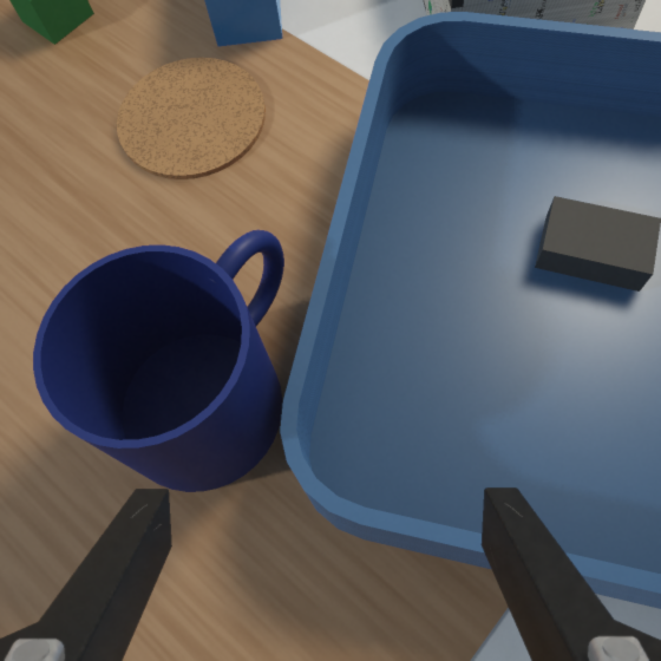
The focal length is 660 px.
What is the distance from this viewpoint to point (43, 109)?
421 mm

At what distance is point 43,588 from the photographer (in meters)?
0.303

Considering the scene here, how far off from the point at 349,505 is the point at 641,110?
287 mm

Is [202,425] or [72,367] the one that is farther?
[72,367]

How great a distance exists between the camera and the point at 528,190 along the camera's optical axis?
366mm

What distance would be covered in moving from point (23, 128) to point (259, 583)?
0.315m

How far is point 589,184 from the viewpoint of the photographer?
0.365m

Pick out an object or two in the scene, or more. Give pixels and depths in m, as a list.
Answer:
- coaster (191, 118): 0.403 m
- block (599, 243): 0.329 m
- mug (165, 361): 0.340 m
- bin (469, 311): 0.340 m

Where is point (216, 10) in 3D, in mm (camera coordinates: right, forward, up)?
(-70, 406, 198)

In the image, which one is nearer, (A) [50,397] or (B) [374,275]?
(A) [50,397]

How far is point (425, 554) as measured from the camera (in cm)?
29.7

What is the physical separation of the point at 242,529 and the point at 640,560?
0.178m

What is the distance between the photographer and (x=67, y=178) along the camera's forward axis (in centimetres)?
39.7

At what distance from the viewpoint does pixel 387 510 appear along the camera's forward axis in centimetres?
30.3

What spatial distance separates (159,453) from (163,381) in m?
0.095

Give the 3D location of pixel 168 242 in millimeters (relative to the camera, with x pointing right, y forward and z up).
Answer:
(-92, 373, 50)

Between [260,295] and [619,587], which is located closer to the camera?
[619,587]

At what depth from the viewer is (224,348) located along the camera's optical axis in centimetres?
34.0
